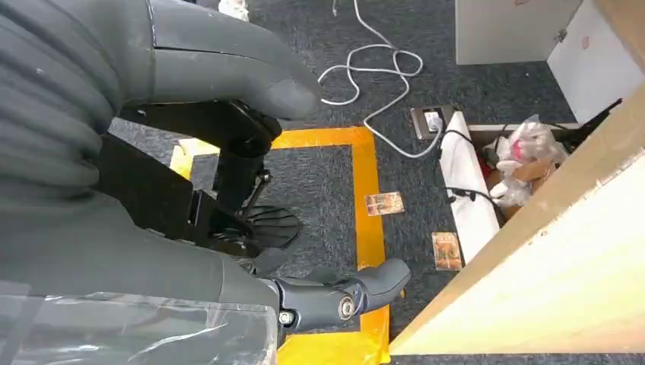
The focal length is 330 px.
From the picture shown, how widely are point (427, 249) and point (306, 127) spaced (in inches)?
18.88

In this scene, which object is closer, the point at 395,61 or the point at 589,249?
the point at 589,249

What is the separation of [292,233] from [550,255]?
683 mm

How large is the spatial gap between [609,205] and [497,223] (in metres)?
0.586

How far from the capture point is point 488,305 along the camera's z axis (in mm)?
256

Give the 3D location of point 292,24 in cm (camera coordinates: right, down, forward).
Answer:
(-11.4, -59.8, 122.1)

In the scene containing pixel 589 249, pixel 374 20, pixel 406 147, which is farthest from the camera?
pixel 374 20

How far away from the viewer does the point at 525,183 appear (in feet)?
2.297

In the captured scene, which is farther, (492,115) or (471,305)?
(492,115)

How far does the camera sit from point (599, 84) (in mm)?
898

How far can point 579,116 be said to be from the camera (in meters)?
0.975

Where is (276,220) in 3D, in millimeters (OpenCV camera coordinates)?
(-116, 88, 825)

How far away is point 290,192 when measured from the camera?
0.869 metres

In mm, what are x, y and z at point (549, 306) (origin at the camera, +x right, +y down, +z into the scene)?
(186, 100, 267)

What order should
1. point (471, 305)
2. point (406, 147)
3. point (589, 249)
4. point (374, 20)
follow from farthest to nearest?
point (374, 20), point (406, 147), point (471, 305), point (589, 249)

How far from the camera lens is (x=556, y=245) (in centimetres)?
14.4

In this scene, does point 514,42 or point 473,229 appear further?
point 514,42

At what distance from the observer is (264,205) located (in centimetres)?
84.5

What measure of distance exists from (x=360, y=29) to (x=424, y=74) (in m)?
0.311

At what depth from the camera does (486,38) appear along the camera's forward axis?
104.8 cm

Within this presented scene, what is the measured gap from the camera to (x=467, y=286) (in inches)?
8.52

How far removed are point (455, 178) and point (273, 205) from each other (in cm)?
45.4

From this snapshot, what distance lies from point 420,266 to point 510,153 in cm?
33.3
